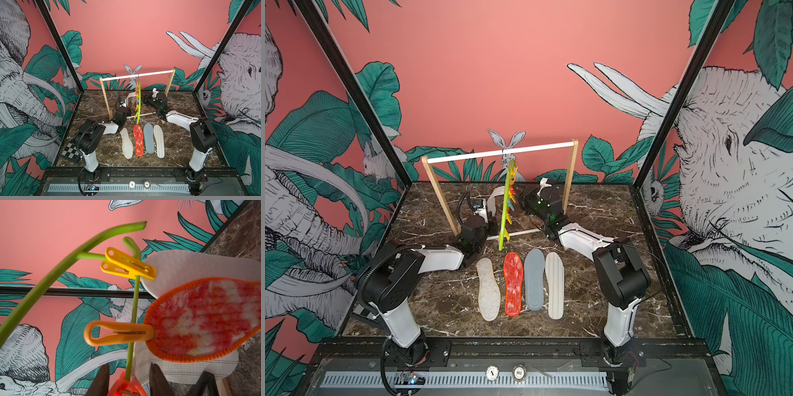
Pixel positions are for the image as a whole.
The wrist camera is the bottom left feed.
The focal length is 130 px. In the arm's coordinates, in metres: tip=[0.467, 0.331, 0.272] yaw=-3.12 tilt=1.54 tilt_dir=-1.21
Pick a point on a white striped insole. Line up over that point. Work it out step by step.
White striped insole: pixel (186, 369)
Spot straight below the gripper: (128, 369)
Offset right in the image ≈ -0.094 m (as if seen from straight overhead; perspective puts the point's pixel right of the landing spot)
Offset up in the image ≈ 0.030 m
Image right, in the arm's axes = (cos(yaw), sin(yaw)) = (cos(-3.12), sin(-3.12)) = (-1.000, -0.022)
Image up, in the arm's axes = (-sin(yaw), cos(yaw)) = (0.022, -1.000)
Move = offset right × image right + offset up × image up = -0.094 × (-1.000, -0.022) + 0.030 × (0.022, -1.000) = (0.095, -0.028) m
New position = tip + move = (0.467, 0.331) + (0.095, -0.028) = (0.562, 0.303) m
Length of the move = √(0.095² + (-0.028)²) = 0.099 m
Lined up to begin with (within 0.02 m)? 0.099 ≥ 0.02, so no
